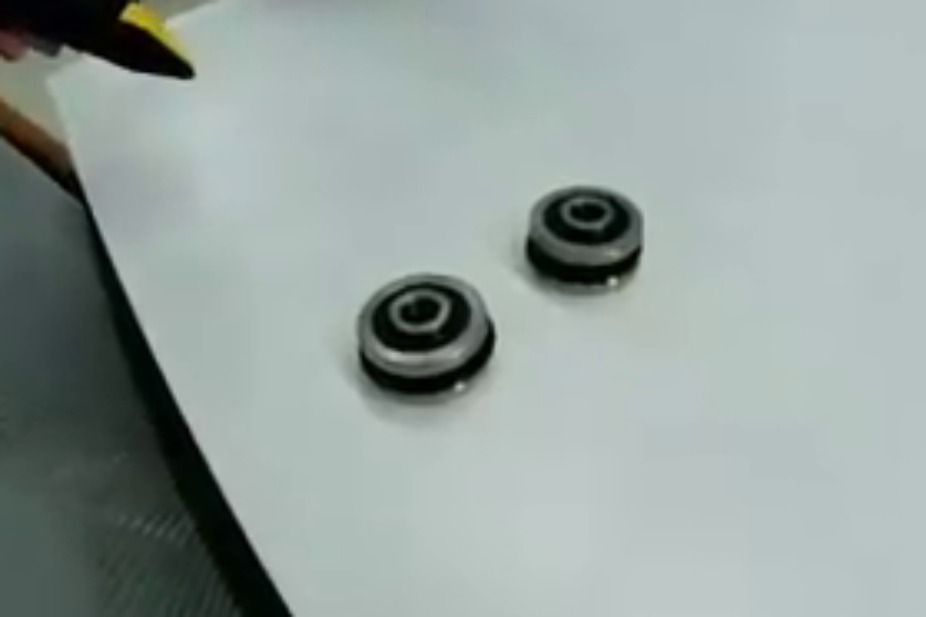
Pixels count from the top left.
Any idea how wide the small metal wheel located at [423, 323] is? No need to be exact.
around 0.04 m
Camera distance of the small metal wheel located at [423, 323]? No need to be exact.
around 0.22 m
